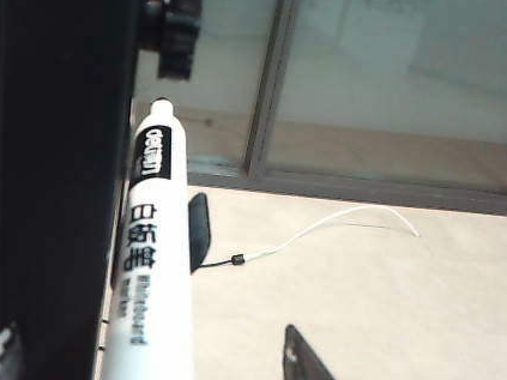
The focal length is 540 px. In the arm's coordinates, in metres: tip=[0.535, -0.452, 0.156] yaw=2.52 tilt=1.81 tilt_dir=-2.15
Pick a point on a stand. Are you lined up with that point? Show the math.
Stand: at (37, 124)
Spot straight below the gripper: (154, 332)
Gap right in the picture ≈ -0.024 m
Gap up in the picture ≈ 0.005 m
Picture right, in the arm's axes = (cos(yaw), sin(yaw)) = (cos(2.52), sin(2.52)) = (-0.813, 0.582)
Picture up, in the arm's axes = (-sin(yaw), cos(yaw)) = (-0.582, -0.813)
Move = gap right * picture right + gap up * picture up = -0.024 * (-0.813, 0.582) + 0.005 * (-0.582, -0.813) = (0.017, -0.018) m
New position = tip + move = (0.535, -0.452) + (0.017, -0.018) = (0.552, -0.470) m
Length of the move = sqrt(0.017^2 + (-0.018)^2) = 0.025 m
Lined up (within 0.02 m)? 0.025 >= 0.02, so no
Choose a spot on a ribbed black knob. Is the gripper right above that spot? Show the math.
Ribbed black knob: at (175, 16)
Spot straight below the gripper: (154, 332)
Gap right in the picture ≈ -0.005 m (measured in the arm's xy plane; from this camera angle, the point appears right of the landing spot)
Gap up in the picture ≈ 0.010 m
Picture right, in the arm's axes = (cos(yaw), sin(yaw)) = (cos(2.52), sin(2.52)) = (-0.813, 0.582)
Picture up, in the arm's axes = (-sin(yaw), cos(yaw)) = (-0.582, -0.813)
Move = gap right * picture right + gap up * picture up = -0.005 * (-0.813, 0.582) + 0.010 * (-0.582, -0.813) = (-0.002, -0.011) m
New position = tip + move = (0.535, -0.452) + (-0.002, -0.011) = (0.533, -0.463) m
Length of the move = sqrt((-0.002)^2 + (-0.011)^2) = 0.011 m
Lined up (within 0.02 m)? 0.011 < 0.02, so yes
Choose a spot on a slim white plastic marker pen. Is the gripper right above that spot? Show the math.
Slim white plastic marker pen: at (154, 254)
Spot straight below the gripper: (154, 332)
Gap right in the picture ≈ -0.003 m
Gap up in the picture ≈ 0.009 m
Picture right, in the arm's axes = (cos(yaw), sin(yaw)) = (cos(2.52), sin(2.52)) = (-0.813, 0.582)
Picture up, in the arm's axes = (-sin(yaw), cos(yaw)) = (-0.582, -0.813)
Move = gap right * picture right + gap up * picture up = -0.003 * (-0.813, 0.582) + 0.009 * (-0.582, -0.813) = (-0.003, -0.009) m
New position = tip + move = (0.535, -0.452) + (-0.003, -0.009) = (0.532, -0.461) m
Length of the move = sqrt((-0.003)^2 + (-0.009)^2) = 0.009 m
Lined up (within 0.02 m)? 0.009 < 0.02, so yes
